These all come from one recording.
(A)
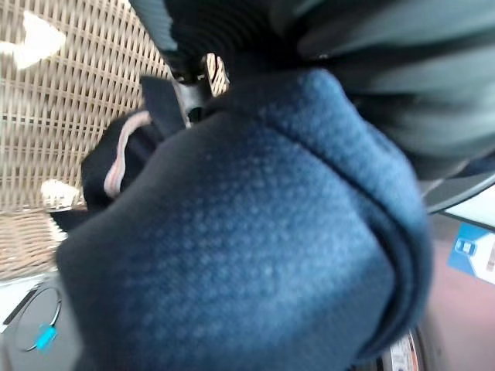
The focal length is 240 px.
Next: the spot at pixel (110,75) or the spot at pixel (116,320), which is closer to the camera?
The spot at pixel (116,320).

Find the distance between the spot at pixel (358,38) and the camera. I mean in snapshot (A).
0.046 meters.

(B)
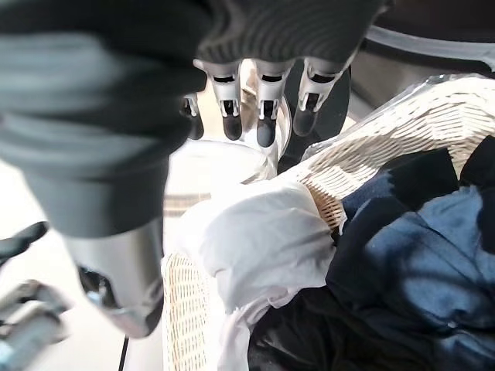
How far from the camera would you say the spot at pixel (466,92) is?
0.190 meters.

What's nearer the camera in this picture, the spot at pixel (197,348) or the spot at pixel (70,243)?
The spot at pixel (70,243).

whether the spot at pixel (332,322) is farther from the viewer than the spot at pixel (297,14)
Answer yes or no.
Yes.

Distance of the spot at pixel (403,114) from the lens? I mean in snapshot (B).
0.227 meters.

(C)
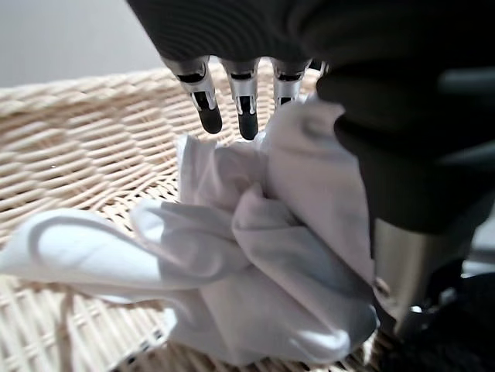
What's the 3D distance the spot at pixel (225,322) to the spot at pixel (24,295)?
0.117 meters.

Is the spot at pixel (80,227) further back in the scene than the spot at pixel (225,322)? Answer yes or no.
Yes.

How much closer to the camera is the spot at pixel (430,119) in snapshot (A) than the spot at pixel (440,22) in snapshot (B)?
0.196 meters.

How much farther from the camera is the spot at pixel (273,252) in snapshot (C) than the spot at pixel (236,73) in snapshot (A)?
0.055 meters.

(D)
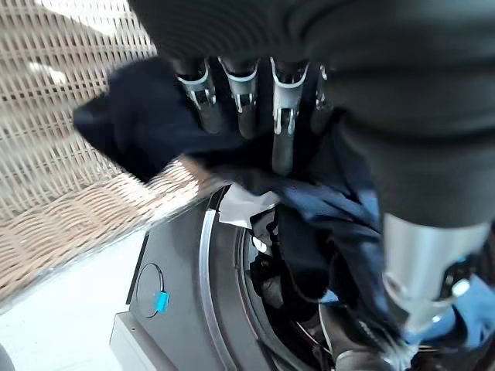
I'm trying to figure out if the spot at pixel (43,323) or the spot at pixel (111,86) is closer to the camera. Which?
The spot at pixel (111,86).

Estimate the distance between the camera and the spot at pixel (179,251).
0.529 meters.

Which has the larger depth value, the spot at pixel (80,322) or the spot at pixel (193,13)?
The spot at pixel (80,322).

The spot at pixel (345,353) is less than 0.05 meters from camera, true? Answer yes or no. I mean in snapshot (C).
No.

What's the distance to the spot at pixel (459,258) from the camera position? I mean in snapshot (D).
0.067 meters.

